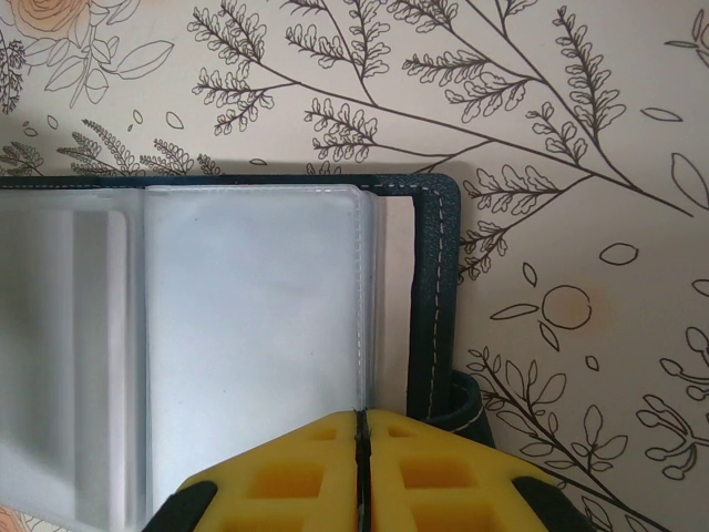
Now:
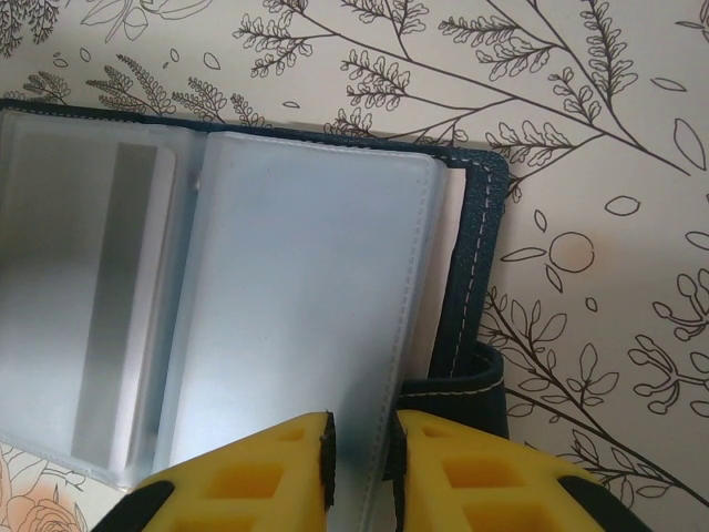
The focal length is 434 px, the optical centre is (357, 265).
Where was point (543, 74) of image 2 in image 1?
[520, 112]
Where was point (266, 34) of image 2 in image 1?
[225, 88]
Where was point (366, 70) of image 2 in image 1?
[330, 120]
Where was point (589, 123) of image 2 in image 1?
[576, 164]
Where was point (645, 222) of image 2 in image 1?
[645, 271]
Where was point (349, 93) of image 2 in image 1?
[316, 146]
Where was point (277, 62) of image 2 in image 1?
[239, 117]
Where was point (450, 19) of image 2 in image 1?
[414, 57]
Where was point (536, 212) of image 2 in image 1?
[524, 265]
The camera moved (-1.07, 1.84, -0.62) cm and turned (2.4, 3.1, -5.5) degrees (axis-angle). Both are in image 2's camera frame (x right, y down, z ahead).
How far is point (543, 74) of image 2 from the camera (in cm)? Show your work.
Same point in image 1: (520, 112)
Lens distortion: small
With the camera's turn undone = (520, 112) rotated by (-2.4, -3.1, 5.5) degrees = (504, 149)
Disparity in y = 149 - 74 = 75 px
Pixels from centre = 149 - 265 = -116 px
Depth = (focal length * move down - pixels from centre * move ahead) / disparity = (434 * 1.84 - (-116) * (-0.62)) / 75 = (798.56 - 71.92) / 75 = 726.64 / 75 = 9.7 cm
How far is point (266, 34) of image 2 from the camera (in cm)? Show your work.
Same point in image 1: (225, 88)
Lens distortion: small
With the camera's turn undone = (225, 88) rotated by (-2.4, -3.1, 5.5) degrees = (218, 93)
Disparity in y = 93 - 34 = 59 px
Pixels from centre = 93 - 265 = -172 px
Depth = (focal length * move down - pixels from centre * move ahead) / disparity = (434 * 1.84 - (-172) * (-0.62)) / 59 = (798.56 - 106.64) / 59 = 691.92 / 59 = 11.7 cm
